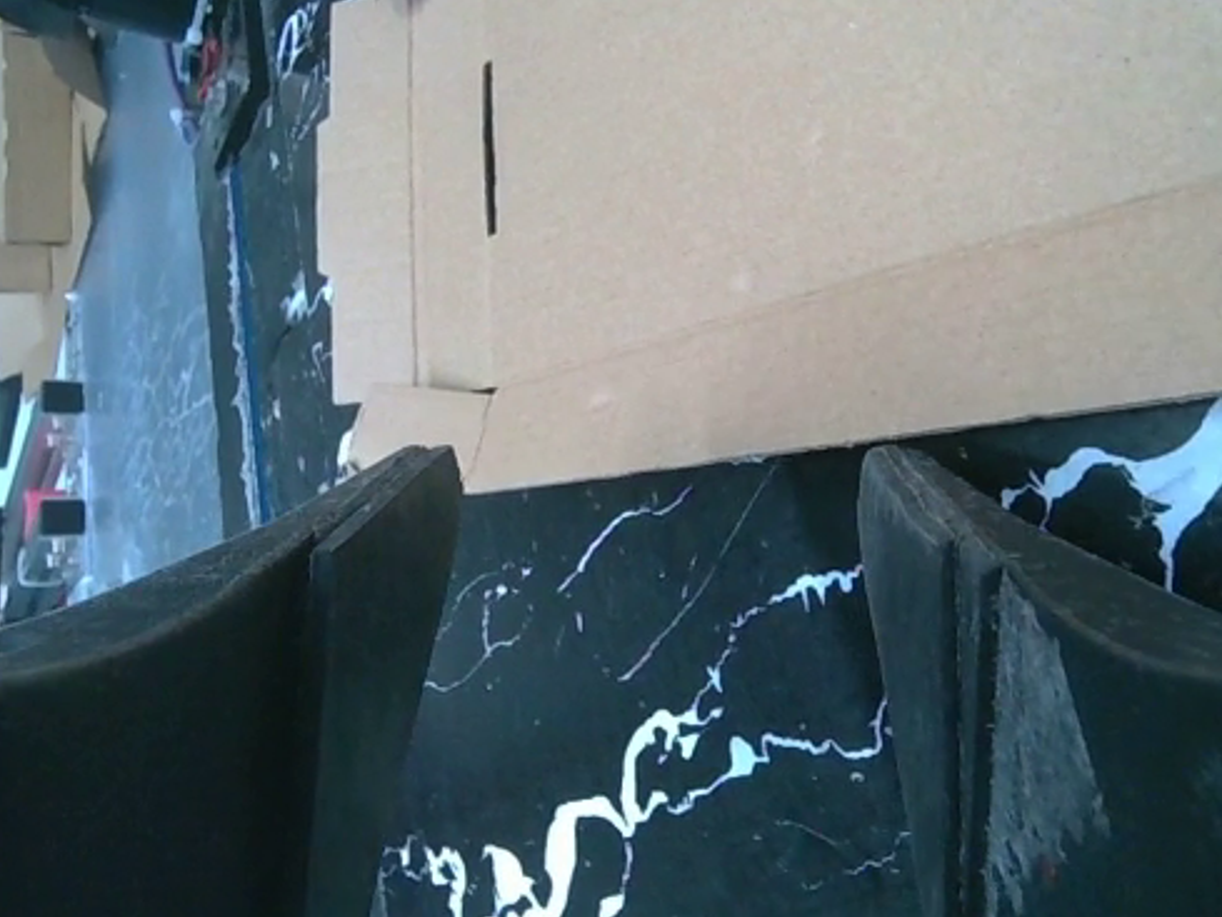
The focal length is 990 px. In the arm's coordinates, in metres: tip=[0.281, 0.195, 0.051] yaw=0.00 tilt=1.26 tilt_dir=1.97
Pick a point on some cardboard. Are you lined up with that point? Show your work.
Cardboard: at (860, 96)
Spot straight below the gripper: (815, 477)
Error right in the picture ≈ 0.016 m
Error up in the picture ≈ 0.065 m
Picture right, in the arm's axes = (cos(yaw), sin(yaw)) = (cos(0.00), sin(0.00)) = (1.000, 0.000)
Picture up, in the arm's axes = (-sin(yaw), cos(yaw)) = (0.000, 1.000)
Move = error right × picture right + error up × picture up = 0.016 × (1.000, 0.000) + 0.065 × (0.000, 1.000) = (0.016, 0.065) m
Goal = tip + move = (0.281, 0.195) + (0.016, 0.065) = (0.297, 0.260) m
Length of the move = √(0.016² + 0.065²) = 0.067 m
Lined up (within 0.02 m)? 0.067 ≥ 0.02, so no
